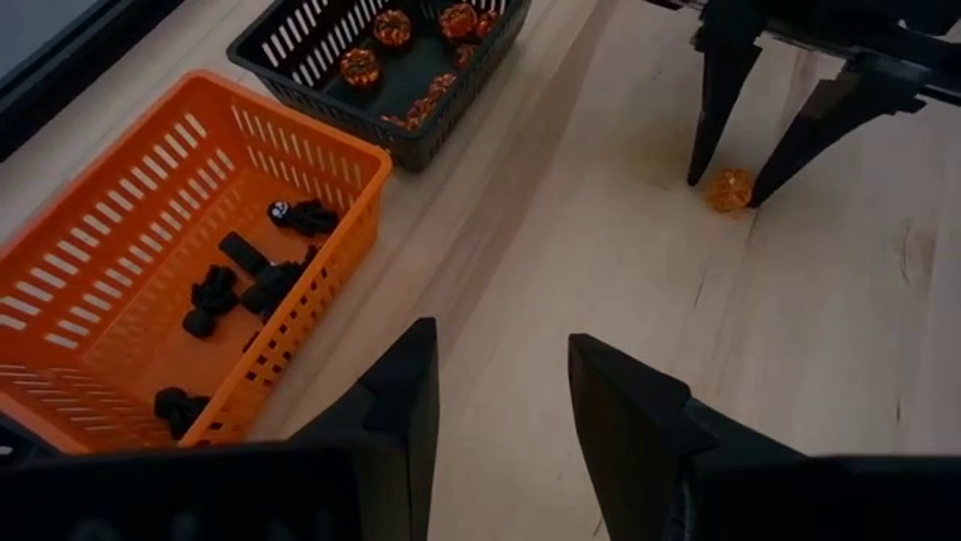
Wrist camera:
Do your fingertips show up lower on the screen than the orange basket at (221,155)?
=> Yes.
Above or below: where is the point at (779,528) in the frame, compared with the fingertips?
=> Below.
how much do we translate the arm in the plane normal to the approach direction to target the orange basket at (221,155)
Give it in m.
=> Left 0.150 meters, then up 0.028 meters.
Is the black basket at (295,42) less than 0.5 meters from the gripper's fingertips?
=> Yes.
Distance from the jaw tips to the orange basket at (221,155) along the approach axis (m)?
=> About 0.164 meters.
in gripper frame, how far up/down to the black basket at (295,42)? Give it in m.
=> Up 0.085 meters.
